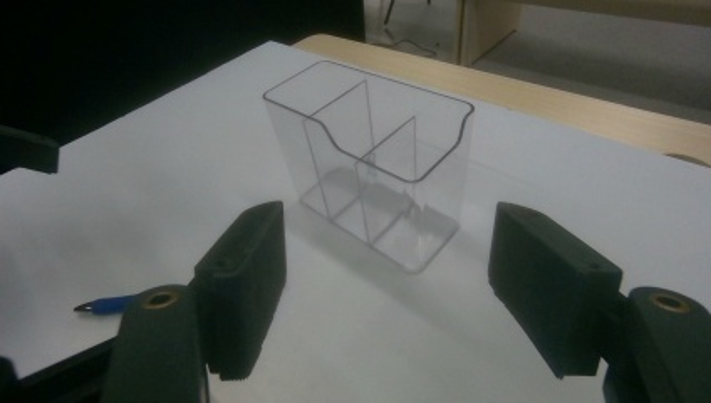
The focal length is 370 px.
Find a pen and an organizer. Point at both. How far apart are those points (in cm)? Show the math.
Pen: at (104, 306), depth ≈ 25.2 cm
Organizer: at (378, 113), depth ≈ 26.3 cm
Gap across the image ≈ 23.5 cm
Depth gap = 26.3 − 25.2 = 1.1 cm
Total distance = √(gap across the image² + depth gap²) = √(23.5² + 1.1²) = 23.5 cm
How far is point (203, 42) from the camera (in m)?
0.892
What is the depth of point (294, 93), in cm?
26.0
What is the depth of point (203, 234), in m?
0.301
